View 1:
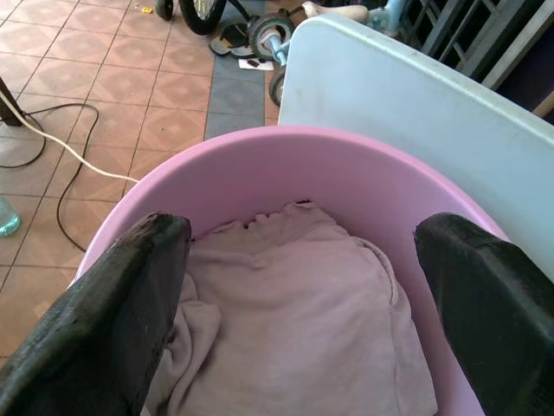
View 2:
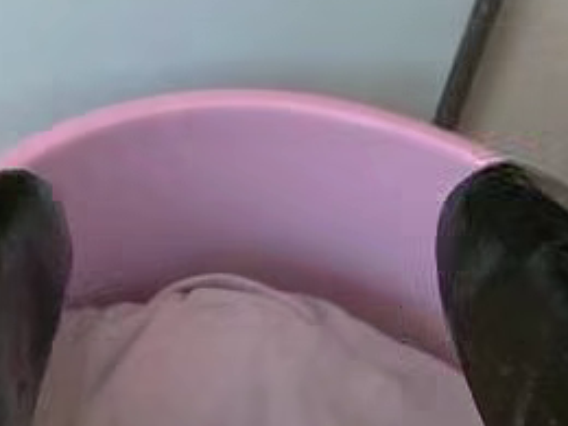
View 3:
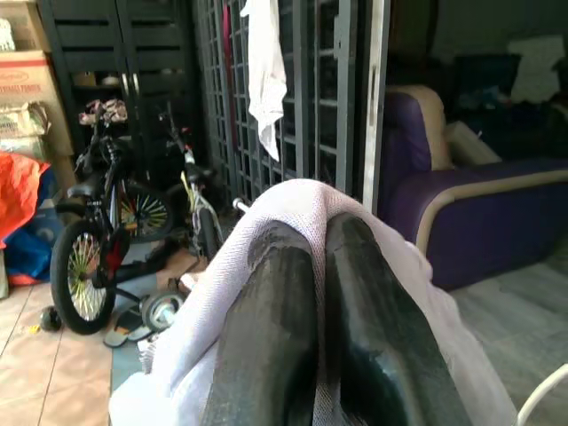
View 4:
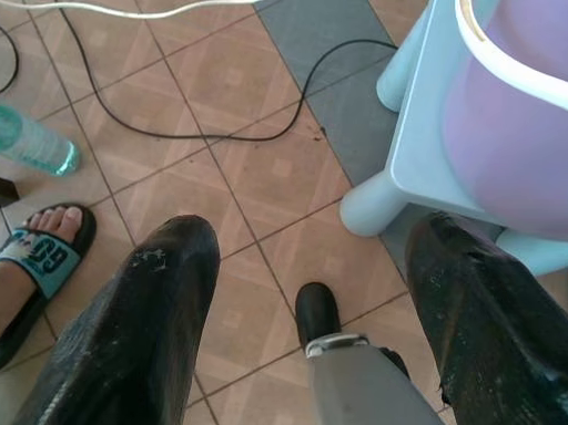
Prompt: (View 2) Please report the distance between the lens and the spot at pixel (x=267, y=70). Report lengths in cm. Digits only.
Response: 47.0

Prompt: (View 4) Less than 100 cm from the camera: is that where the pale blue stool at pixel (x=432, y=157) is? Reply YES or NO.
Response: YES

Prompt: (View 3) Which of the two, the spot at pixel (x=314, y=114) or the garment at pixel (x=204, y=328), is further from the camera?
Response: spot at pixel (x=314, y=114)

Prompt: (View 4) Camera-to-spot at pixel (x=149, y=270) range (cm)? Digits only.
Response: 7.0

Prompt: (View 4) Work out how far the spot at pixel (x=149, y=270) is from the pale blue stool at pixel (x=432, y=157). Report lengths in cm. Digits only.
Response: 45.5

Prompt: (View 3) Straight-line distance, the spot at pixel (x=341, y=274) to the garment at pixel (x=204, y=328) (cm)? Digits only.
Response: 4.5

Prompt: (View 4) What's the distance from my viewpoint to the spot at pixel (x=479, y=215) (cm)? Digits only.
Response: 46.5

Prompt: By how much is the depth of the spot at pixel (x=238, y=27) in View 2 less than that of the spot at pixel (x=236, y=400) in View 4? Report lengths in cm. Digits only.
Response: 29.1

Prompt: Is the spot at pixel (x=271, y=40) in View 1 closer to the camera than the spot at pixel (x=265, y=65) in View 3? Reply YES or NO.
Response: NO

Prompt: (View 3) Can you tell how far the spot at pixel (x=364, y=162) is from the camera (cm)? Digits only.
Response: 104.9

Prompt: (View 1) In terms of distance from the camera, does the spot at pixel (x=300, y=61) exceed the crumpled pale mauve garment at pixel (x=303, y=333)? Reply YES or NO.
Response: YES

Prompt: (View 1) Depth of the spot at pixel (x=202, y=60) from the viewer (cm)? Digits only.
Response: 128.1

